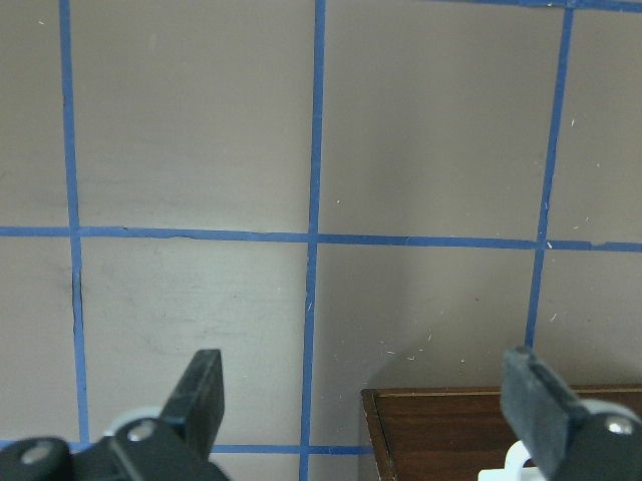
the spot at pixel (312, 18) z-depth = 44.5 centimetres
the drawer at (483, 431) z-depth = 42.5 centimetres
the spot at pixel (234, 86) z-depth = 45.1 centimetres
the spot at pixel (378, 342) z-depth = 49.7 centimetres
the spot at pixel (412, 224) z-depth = 48.0 centimetres
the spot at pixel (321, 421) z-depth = 50.8 centimetres
